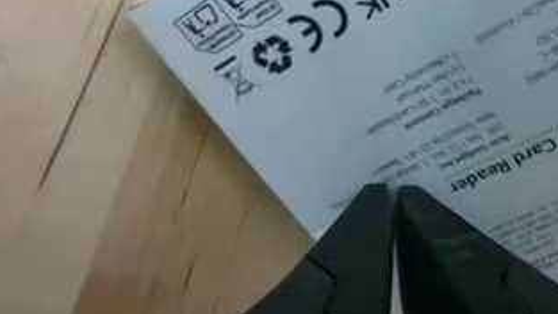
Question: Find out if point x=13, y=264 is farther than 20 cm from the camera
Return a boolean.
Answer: False

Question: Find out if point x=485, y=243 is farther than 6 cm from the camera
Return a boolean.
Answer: True

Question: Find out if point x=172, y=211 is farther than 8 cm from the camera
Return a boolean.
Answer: True

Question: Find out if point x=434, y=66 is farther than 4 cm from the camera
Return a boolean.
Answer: True

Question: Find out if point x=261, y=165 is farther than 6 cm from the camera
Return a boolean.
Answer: True

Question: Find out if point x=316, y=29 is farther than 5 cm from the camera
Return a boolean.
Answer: True

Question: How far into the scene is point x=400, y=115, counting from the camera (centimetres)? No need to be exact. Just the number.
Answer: 10

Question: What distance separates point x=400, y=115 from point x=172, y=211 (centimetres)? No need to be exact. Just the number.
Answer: 4

